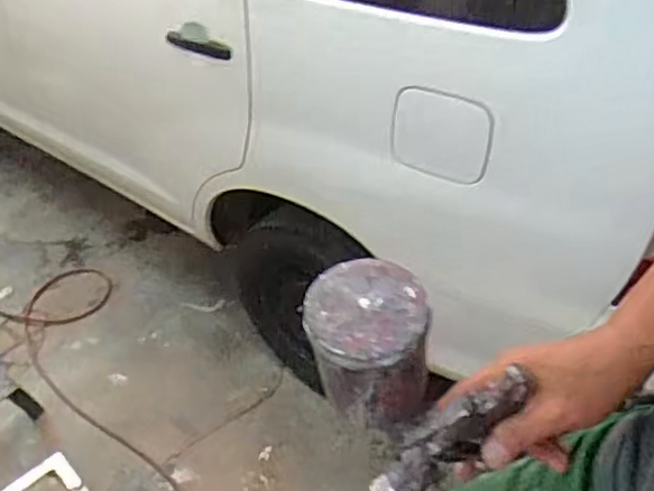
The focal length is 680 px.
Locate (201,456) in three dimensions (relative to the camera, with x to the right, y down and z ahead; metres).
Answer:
(-0.383, 0.643, 2.064)

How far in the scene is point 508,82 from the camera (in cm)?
176.5

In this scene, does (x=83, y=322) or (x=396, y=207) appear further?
(x=83, y=322)

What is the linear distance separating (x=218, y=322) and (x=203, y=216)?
0.500 meters

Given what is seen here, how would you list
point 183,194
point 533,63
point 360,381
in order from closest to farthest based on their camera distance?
point 360,381 < point 533,63 < point 183,194

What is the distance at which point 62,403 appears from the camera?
2.244 metres

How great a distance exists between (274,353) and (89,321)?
71.3 centimetres

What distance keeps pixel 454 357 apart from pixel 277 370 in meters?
0.789

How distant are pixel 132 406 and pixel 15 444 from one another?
1.233 ft

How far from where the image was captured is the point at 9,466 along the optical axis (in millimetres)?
2081

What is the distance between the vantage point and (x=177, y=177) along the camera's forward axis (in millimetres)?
2053

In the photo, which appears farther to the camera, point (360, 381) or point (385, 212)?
point (385, 212)

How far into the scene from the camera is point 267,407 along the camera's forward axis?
2.144 m

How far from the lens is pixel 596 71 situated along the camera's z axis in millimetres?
1809

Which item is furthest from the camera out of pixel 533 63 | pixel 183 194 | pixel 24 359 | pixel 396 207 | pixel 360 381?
pixel 24 359

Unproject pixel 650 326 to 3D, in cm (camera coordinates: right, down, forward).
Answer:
(22.3, 5.6, 48.5)

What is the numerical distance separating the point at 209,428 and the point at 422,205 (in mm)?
1075

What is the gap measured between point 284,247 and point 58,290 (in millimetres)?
1099

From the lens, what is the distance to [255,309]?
2264 mm

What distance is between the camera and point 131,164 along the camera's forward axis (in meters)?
2.232

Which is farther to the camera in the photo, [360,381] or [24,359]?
[24,359]

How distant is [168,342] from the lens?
2.402 meters

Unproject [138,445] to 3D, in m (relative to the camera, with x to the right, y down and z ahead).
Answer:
(-0.593, 0.628, 2.119)
